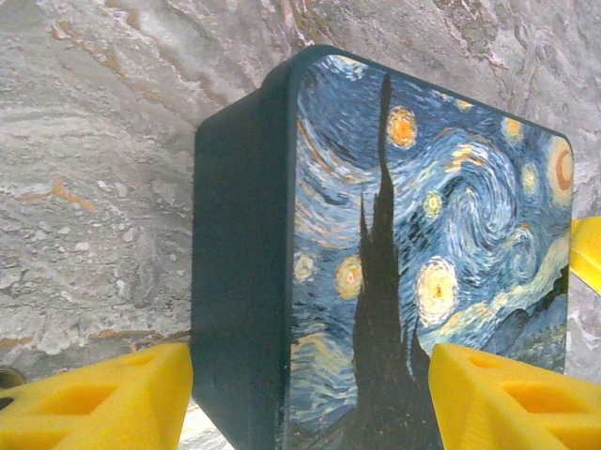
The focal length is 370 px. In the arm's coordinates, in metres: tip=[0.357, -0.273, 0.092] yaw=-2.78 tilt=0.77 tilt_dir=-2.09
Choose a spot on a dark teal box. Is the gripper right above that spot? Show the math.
Dark teal box: pixel (382, 216)
Where the gripper would land: (310, 364)
Offset right in the image ≈ 0.025 m
Offset up in the image ≈ 0.038 m
Image right, in the arm's axes = (cos(yaw), sin(yaw)) = (cos(-2.78), sin(-2.78)) = (-0.935, -0.354)
Image up, in the arm's axes = (-sin(yaw), cos(yaw)) = (0.354, -0.935)
Move = offset right × image right + offset up × image up = 0.025 × (-0.935, -0.354) + 0.038 × (0.354, -0.935) = (-0.010, -0.044) m
New position = tip + move = (0.357, -0.273) + (-0.010, -0.044) = (0.347, -0.317) m
Length of the move = √((-0.010)² + (-0.044)²) = 0.045 m
Lined up (within 0.02 m)? 0.045 ≥ 0.02, so no
